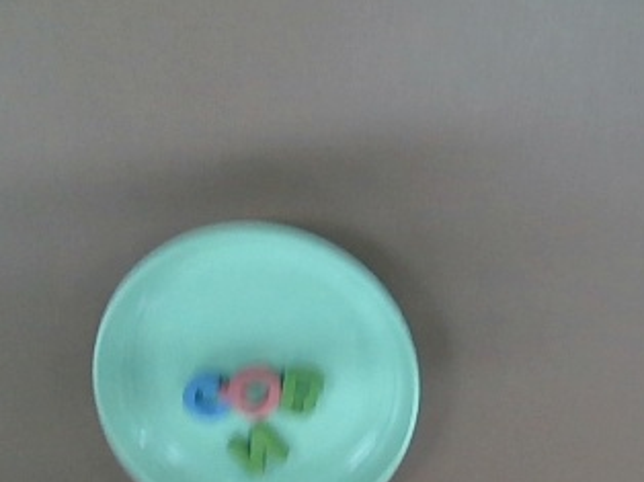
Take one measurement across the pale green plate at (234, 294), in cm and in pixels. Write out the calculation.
True span ≈ 19.7 cm
Opposite edges: (95, 381), (417, 381)
Apparent span = 417 - 95 = 322 px
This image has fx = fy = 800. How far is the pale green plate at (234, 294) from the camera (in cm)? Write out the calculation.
Distance from the camera = focal length * true span / apparent span = 800 * 19.7 / 322 = 48.9 cm
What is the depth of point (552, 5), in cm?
43.4
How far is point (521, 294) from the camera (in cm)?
48.2
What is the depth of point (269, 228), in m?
0.459
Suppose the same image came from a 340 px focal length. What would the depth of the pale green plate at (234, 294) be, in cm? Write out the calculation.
Distance from the camera = focal length * true span / apparent span = 340 * 19.7 / 322 = 20.8 cm
